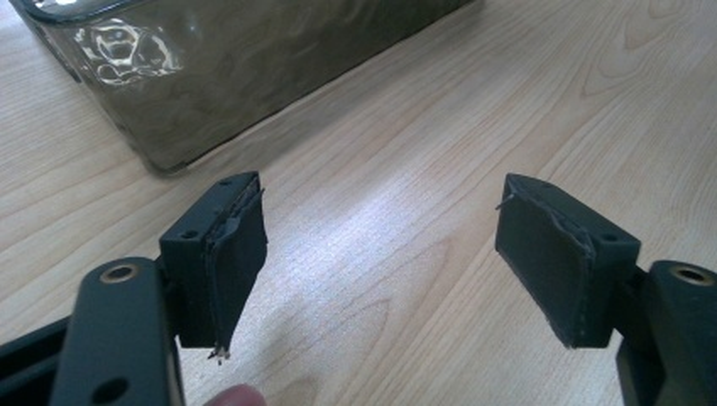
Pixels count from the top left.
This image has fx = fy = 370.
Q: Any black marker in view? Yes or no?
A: no
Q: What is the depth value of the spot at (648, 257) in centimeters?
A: 16.7 cm
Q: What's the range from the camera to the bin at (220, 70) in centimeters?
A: 14.6 cm
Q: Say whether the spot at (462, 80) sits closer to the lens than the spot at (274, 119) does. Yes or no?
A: no
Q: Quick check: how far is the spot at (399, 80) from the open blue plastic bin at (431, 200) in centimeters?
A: This image doesn't seem to have an open blue plastic bin in it.
